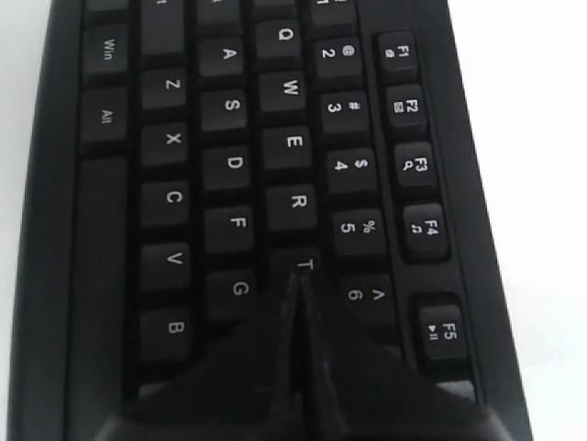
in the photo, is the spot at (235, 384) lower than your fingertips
yes
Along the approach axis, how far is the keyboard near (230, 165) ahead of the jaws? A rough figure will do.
3 cm
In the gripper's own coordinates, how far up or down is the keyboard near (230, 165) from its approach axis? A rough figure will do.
4 cm up
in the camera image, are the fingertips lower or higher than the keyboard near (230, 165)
lower
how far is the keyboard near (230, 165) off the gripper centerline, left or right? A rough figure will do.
2 cm to the left
